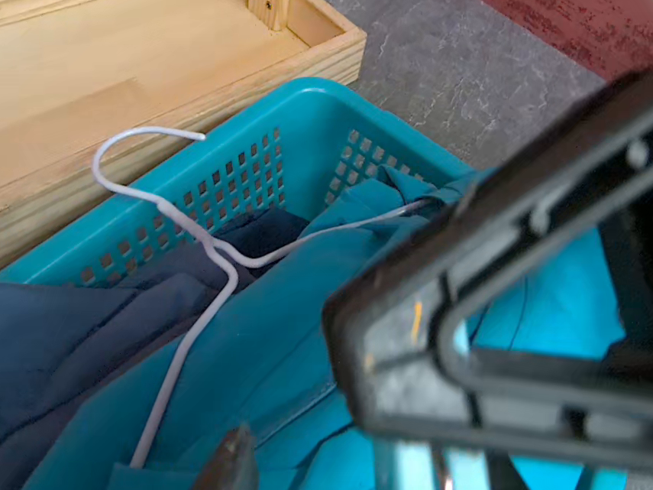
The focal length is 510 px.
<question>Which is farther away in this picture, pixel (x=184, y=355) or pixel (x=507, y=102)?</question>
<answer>Pixel (x=507, y=102) is farther.</answer>
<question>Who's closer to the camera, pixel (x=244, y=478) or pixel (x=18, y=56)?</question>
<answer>It's pixel (x=244, y=478).</answer>
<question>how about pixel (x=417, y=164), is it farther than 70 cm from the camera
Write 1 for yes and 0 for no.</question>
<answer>0</answer>
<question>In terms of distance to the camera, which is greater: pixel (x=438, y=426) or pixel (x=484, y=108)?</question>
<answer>I'd go with pixel (x=484, y=108).</answer>
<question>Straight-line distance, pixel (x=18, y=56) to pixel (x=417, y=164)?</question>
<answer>roughly 36.0 cm</answer>
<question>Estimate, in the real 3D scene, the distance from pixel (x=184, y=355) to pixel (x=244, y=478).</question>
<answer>About 12.1 cm.</answer>
